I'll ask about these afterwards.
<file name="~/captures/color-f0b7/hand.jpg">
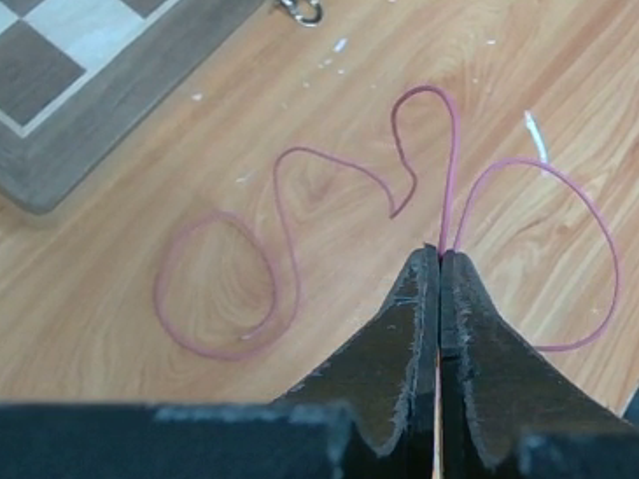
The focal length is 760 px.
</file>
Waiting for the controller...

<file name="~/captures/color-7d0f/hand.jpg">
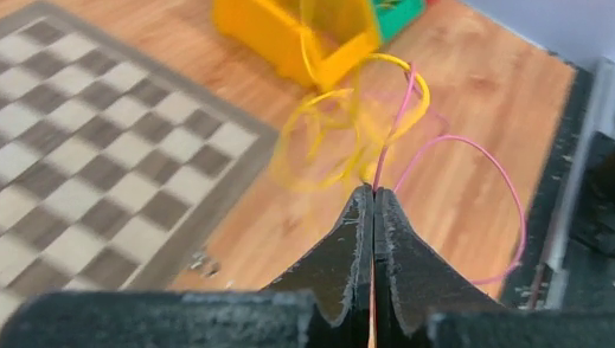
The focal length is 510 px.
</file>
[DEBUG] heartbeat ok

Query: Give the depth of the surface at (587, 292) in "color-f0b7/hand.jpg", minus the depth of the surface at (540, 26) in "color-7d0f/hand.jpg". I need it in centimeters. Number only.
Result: -46
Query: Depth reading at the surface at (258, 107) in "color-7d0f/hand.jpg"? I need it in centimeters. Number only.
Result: 55
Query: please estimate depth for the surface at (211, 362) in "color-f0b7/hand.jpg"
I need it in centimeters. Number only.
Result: 31
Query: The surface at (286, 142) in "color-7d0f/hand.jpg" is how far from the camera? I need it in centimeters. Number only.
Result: 53
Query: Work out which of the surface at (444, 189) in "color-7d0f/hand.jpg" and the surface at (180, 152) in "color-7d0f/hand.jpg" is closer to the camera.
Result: surface at (180, 152) in "color-7d0f/hand.jpg"
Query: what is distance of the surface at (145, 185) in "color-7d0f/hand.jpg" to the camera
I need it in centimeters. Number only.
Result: 44
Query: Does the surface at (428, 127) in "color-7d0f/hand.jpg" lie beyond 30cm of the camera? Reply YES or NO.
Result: YES
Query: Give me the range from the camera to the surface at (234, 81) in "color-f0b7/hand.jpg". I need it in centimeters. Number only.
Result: 33
